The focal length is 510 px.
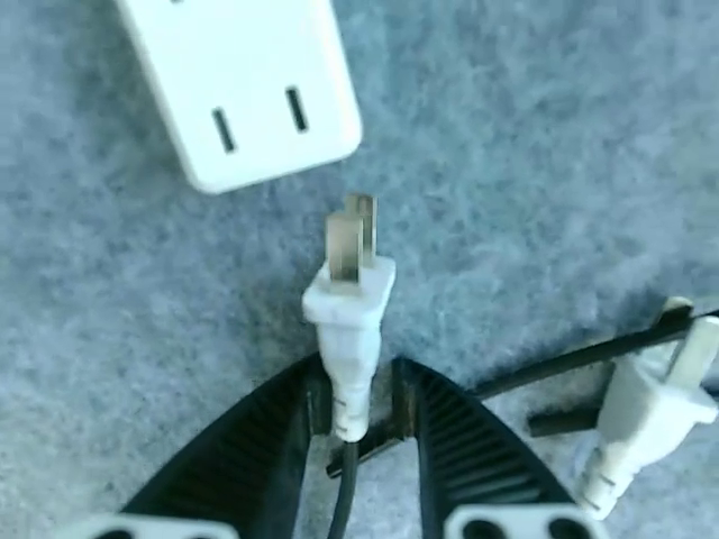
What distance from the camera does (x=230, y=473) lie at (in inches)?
3.40

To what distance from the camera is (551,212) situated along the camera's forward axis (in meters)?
0.097

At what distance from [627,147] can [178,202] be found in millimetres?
83

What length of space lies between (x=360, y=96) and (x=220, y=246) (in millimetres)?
39

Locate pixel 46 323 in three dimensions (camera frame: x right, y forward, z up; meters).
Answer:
(-0.067, 0.104, -0.011)

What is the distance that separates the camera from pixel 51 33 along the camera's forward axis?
0.083m

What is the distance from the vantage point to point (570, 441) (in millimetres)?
122

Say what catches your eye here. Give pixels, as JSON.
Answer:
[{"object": "thin black cord", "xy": [339, 499]}, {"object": "white moulded plug", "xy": [349, 304]}]

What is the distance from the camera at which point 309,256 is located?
0.101 meters

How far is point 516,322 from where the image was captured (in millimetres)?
107

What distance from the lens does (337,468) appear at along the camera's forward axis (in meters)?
0.124

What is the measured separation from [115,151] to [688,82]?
10.1cm

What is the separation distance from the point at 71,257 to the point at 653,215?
112mm

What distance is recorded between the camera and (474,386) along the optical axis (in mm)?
115

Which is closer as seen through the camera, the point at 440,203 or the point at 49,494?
the point at 440,203

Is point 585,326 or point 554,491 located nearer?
point 554,491

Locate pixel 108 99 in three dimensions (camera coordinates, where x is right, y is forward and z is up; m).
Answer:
(-0.045, 0.088, 0.029)

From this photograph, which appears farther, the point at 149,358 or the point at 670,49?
the point at 149,358
